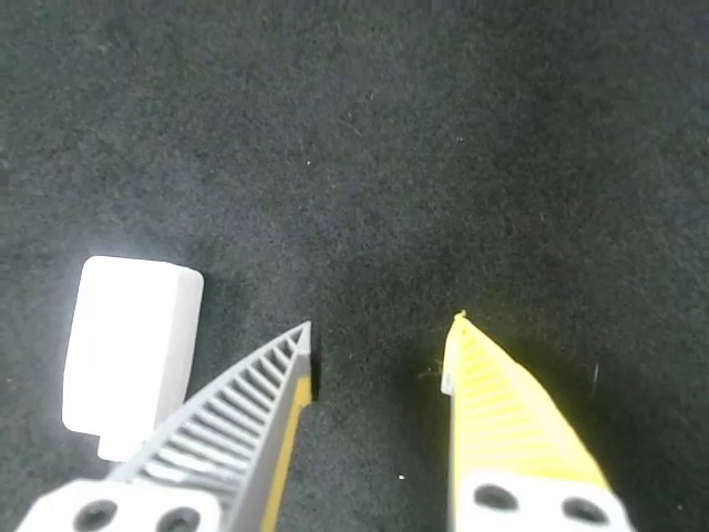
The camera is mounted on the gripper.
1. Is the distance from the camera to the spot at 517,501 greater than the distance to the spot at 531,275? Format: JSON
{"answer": false}
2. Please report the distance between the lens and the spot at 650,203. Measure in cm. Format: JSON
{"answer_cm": 14.3}
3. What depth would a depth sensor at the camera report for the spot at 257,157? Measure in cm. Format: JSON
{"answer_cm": 16.4}
